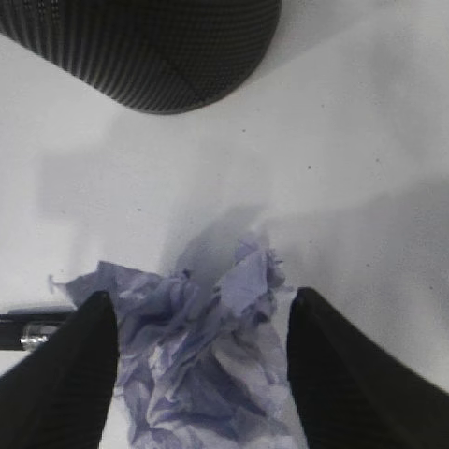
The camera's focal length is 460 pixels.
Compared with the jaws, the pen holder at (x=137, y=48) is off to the left.
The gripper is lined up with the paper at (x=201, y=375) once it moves 0.1 centimetres right and 3.0 centimetres down.
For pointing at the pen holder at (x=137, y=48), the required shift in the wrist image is up.
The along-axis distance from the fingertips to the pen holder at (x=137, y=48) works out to 1.0 centimetres.
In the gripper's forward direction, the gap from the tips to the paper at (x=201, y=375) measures 0.5 centimetres.
